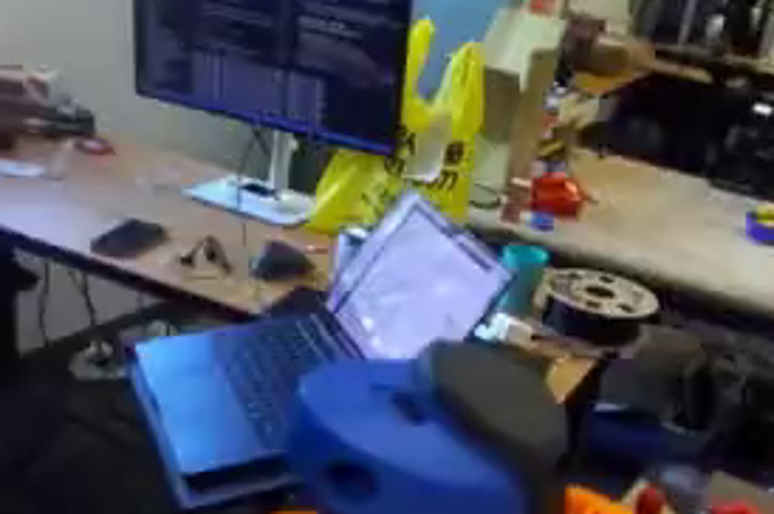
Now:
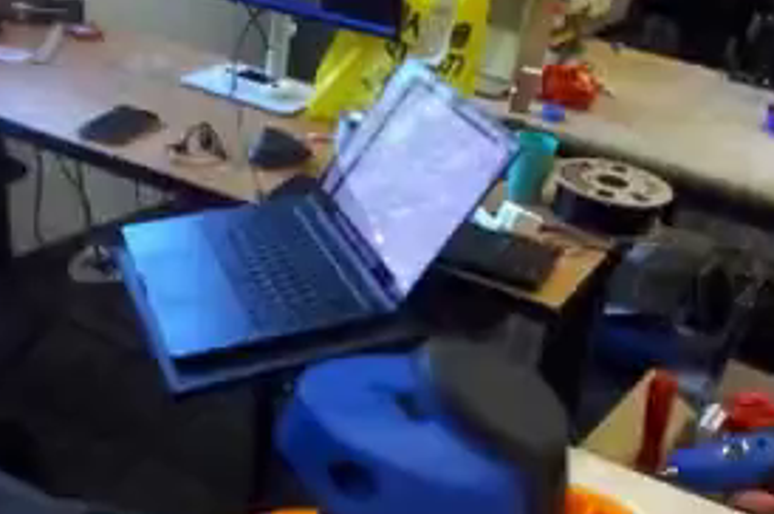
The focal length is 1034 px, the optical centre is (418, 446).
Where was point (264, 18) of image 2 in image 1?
[267, 134]
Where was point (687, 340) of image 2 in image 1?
[676, 437]
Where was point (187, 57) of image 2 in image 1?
[193, 171]
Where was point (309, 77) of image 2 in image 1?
[309, 190]
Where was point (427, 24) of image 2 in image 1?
[423, 142]
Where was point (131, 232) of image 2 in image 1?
[143, 350]
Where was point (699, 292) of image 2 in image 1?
[686, 390]
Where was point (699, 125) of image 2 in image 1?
[682, 232]
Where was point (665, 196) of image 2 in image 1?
[650, 306]
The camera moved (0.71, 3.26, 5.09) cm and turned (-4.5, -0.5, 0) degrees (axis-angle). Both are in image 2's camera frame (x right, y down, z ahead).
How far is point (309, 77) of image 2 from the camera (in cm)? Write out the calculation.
Same point in image 1: (309, 190)
Lens distortion: small
With the camera's turn undone = (309, 190) rotated by (4.5, 0.5, 0) degrees = (316, 102)
Parallax in y = 102 - 77 = 25 px
Pixels from centre = 102 - 446 = -344 px
Depth = (focal length * move down - pixels from centre * move ahead) / parallax = (1034 * 3.26 - (-344) * 5.09) / 25 = (3370.84 - (-1750.96)) / 25 = 5121.8 / 25 = 204.9 cm
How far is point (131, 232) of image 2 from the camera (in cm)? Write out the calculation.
Same point in image 1: (143, 350)
Lens distortion: small
With the camera's turn undone = (143, 350) rotated by (4.5, 0.5, 0) degrees = (150, 268)
Parallax in y = 268 - 232 = 36 px
Pixels from centre = 268 - 446 = -178 px
Depth = (focal length * move down - pixels from centre * move ahead) / parallax = (1034 * 3.26 - (-178) * 5.09) / 36 = (3370.84 - (-906.02)) / 36 = 4276.86 / 36 = 118.8 cm
